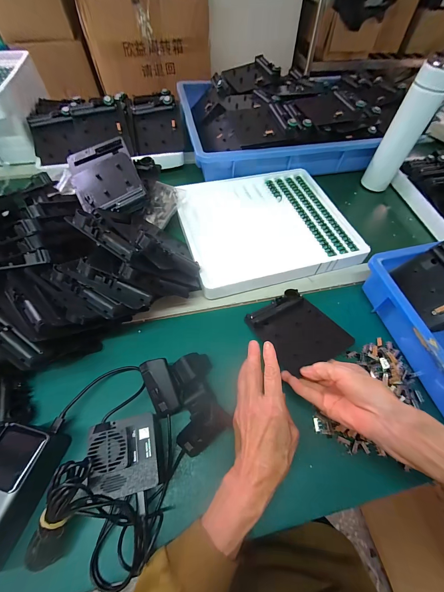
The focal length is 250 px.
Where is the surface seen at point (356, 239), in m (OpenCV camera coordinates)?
(0.263, -0.106, 0.477)

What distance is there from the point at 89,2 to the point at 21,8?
399 mm

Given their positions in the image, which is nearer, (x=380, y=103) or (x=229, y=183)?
(x=229, y=183)

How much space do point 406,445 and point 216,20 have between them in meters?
2.23

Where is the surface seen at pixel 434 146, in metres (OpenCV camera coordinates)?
(0.667, -0.462, 0.777)

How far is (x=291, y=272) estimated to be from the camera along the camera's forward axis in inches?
17.04

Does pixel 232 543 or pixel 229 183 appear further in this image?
pixel 229 183

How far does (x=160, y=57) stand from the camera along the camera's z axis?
1501mm

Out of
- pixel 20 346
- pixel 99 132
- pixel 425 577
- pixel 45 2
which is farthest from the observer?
pixel 45 2

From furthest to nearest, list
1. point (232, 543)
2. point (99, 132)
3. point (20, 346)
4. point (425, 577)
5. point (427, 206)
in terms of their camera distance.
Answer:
point (425, 577)
point (99, 132)
point (427, 206)
point (20, 346)
point (232, 543)

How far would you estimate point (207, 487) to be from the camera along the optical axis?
0.914 feet

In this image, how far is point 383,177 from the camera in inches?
23.37

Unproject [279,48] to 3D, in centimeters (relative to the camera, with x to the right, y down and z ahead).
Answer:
(36.6, -153.7, 165.1)

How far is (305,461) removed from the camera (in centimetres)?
28.7

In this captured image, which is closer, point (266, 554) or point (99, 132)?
point (266, 554)

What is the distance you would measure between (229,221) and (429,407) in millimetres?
469

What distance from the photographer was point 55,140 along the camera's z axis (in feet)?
2.02

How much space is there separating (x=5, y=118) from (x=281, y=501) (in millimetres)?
842

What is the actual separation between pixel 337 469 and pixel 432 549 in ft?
3.21

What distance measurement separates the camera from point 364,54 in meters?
1.64

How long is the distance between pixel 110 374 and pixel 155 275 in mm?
151

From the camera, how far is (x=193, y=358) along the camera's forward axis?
1.127 ft

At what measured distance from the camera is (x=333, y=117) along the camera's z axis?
22.73 inches
